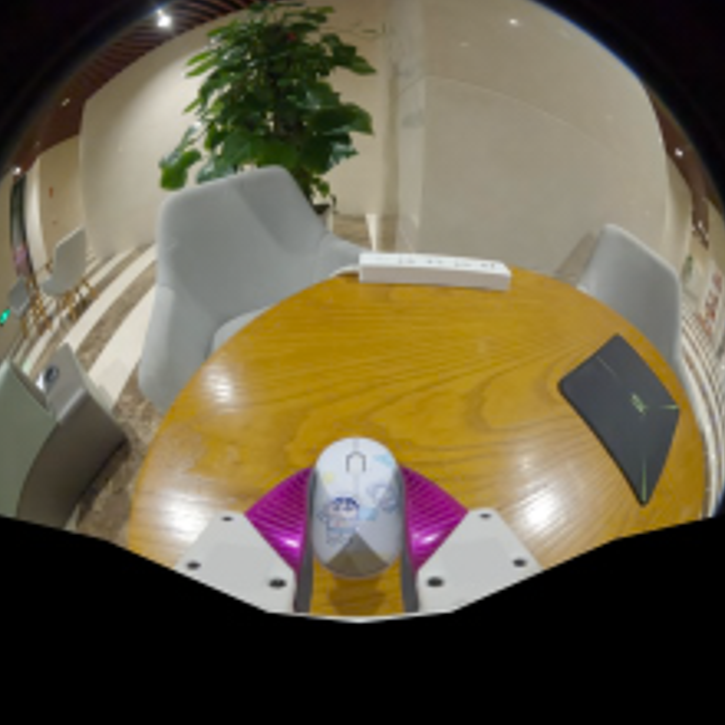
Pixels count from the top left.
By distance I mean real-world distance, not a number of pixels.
the spot at pixel (275, 542) to the spot at pixel (436, 578) straight line:
5.5 centimetres
depth at the spot at pixel (436, 578):
6.4 centimetres
the spot at pixel (548, 439) depth value:
22.2 centimetres
